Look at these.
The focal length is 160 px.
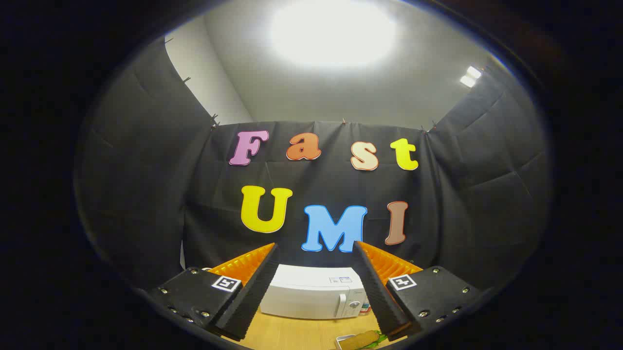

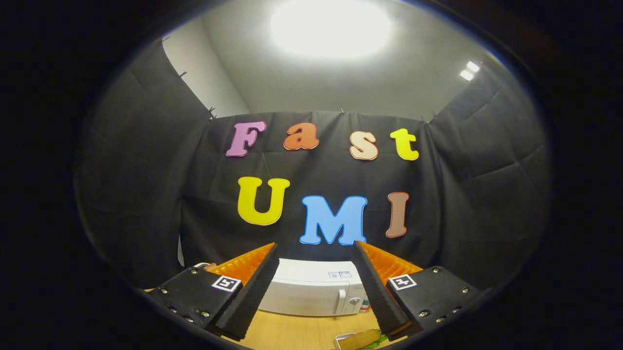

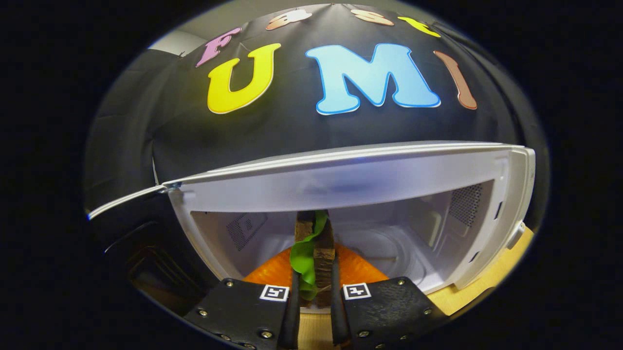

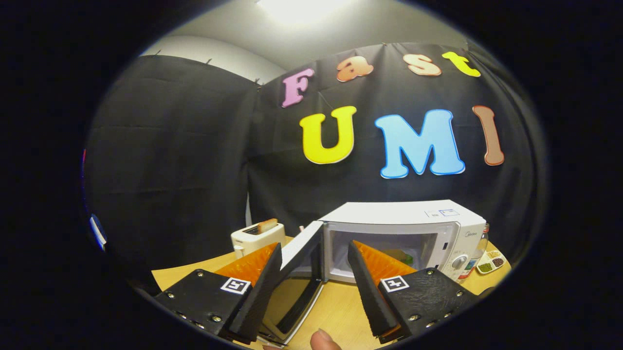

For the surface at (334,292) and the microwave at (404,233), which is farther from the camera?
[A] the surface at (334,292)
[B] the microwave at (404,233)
A
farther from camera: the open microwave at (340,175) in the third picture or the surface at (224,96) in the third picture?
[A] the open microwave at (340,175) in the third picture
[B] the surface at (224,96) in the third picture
B
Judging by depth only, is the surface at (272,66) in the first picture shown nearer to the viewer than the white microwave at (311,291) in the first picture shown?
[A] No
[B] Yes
A
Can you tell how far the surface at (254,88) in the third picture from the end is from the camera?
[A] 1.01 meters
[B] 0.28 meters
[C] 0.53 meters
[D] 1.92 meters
D
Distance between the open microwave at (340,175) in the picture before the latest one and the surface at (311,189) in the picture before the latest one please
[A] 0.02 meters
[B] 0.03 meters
A
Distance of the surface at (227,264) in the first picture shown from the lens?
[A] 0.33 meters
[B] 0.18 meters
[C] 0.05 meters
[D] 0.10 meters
D
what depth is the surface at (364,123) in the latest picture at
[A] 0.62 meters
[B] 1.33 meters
A
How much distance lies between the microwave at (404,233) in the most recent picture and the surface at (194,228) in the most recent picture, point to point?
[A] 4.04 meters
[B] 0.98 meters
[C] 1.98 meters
B
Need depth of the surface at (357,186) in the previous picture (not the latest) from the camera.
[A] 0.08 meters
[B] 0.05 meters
A
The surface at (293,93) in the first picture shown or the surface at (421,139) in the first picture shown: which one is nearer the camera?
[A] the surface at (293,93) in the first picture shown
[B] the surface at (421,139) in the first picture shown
B
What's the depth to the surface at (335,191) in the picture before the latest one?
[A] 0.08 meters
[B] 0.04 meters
A
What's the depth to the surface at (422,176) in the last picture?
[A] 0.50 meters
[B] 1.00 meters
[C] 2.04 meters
A
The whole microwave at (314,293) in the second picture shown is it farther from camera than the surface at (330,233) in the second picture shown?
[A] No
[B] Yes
A
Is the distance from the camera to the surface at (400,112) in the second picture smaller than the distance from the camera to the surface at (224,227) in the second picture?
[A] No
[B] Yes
A
